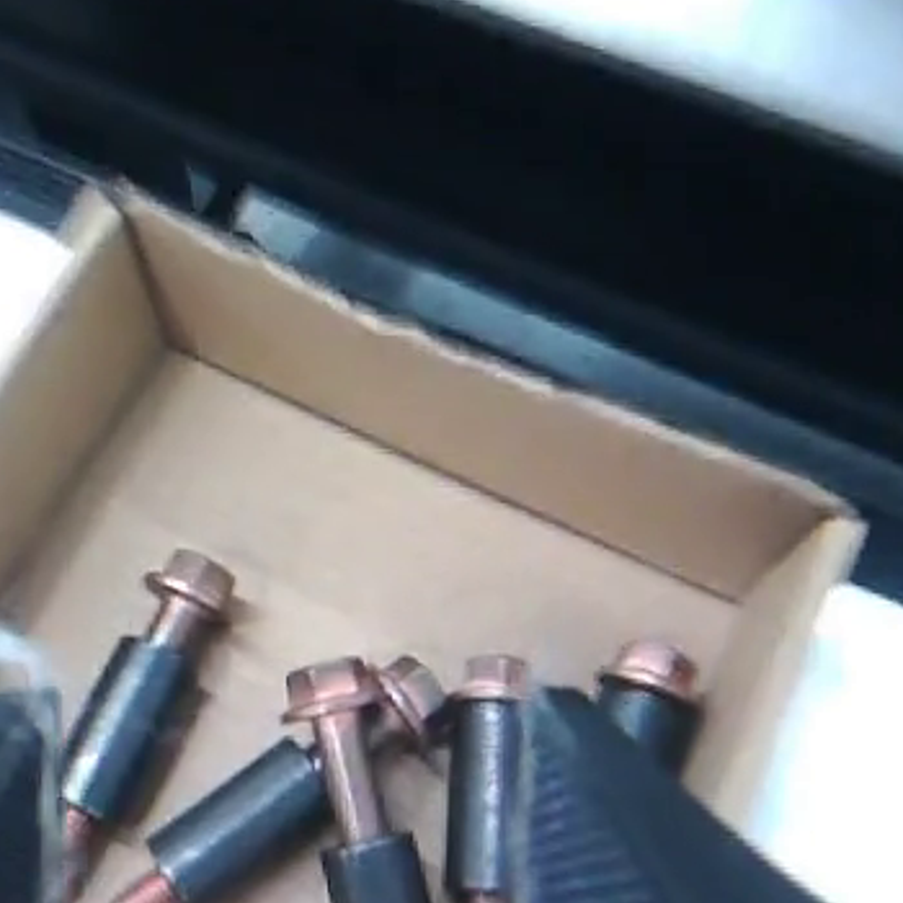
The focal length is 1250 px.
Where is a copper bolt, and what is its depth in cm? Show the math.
Position in the image: (197, 589)
Edge pixels: (189, 550), (189, 648)
Apparent size = 648 − 550 = 98 px
True size ≈ 2.1 cm
Distance = focal length × true size ÷ apparent size = 1250 × 2.1 ÷ 98 = 26.8 cm
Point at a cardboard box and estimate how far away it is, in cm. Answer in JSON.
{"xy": [403, 494], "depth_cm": 27.4}
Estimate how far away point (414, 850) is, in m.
0.230
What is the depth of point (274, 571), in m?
0.268
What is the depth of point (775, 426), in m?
0.280
